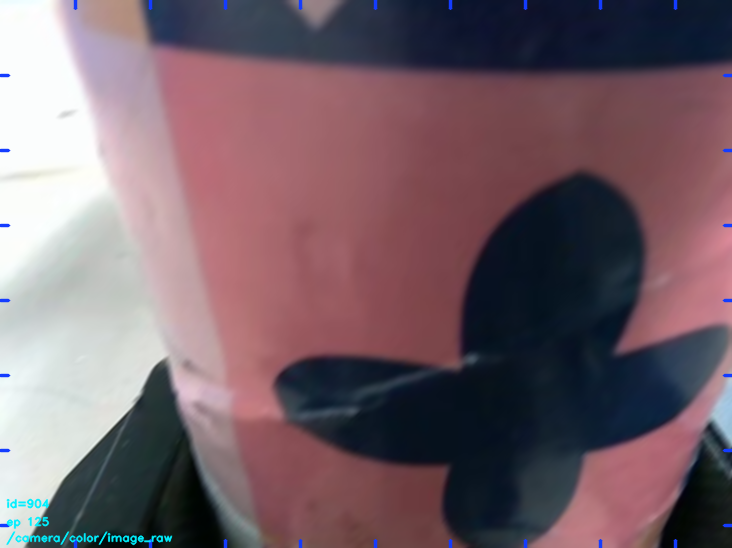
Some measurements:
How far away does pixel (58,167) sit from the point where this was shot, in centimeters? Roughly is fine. As far as I can tell, pixel (58,167) is 26cm from the camera.
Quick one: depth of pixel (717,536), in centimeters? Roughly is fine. Measured from the camera, pixel (717,536) is 6cm away.
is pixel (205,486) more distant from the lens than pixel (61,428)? No
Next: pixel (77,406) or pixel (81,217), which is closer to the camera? Between pixel (81,217) and pixel (77,406), the nearer to the camera turns out to be pixel (77,406).
